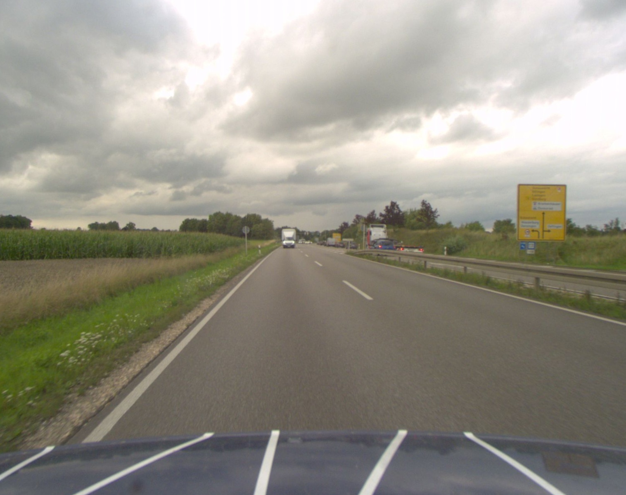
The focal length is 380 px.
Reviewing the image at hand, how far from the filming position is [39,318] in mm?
7567

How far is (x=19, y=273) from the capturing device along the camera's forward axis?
525 inches

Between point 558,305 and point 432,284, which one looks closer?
point 558,305

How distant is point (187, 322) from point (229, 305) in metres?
1.85

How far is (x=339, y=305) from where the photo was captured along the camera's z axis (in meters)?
9.40

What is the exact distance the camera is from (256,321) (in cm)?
752

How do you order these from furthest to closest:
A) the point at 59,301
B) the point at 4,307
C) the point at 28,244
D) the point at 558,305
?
the point at 28,244, the point at 558,305, the point at 59,301, the point at 4,307

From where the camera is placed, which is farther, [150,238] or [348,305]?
[150,238]

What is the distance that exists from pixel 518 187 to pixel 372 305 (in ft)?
83.7

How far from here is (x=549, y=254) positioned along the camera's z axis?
33.0 m

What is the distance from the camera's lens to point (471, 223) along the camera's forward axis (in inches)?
2298

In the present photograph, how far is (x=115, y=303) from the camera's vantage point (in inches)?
411

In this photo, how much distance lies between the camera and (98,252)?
2436 cm

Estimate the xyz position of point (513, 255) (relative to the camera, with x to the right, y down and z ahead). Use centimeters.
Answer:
(1761, 69, 3552)

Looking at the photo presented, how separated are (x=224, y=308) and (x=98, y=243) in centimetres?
2047

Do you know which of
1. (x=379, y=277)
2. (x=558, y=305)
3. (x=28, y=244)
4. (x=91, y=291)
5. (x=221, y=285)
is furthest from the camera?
(x=28, y=244)

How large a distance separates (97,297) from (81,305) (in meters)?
1.15

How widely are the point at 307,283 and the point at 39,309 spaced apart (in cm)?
844

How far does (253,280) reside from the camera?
14698mm

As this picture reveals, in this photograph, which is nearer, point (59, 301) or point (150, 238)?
point (59, 301)

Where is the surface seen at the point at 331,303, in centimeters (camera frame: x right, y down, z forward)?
(42, 141, 972)

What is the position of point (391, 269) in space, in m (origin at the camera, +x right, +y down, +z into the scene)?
(3.86, 1.12, 19.68)

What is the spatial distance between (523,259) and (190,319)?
1288 inches
